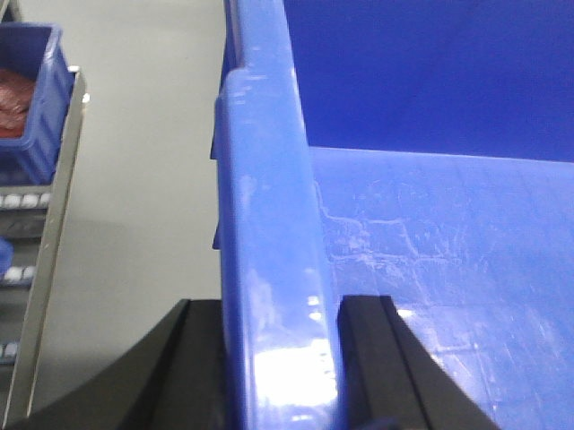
**Guess how far point column 144, row 393 is from the lens.**
That's 2.9 inches.

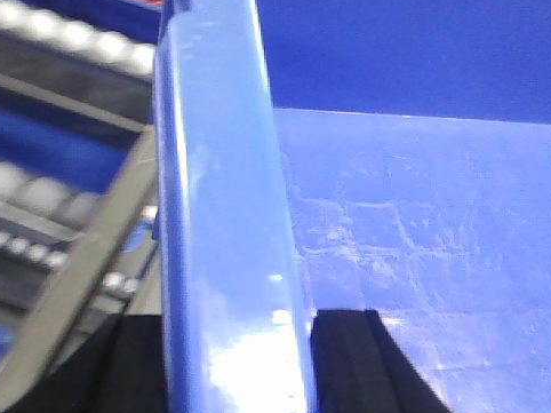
**Guess how far point column 524, row 7 is from the lens.**
That's 10.8 inches.

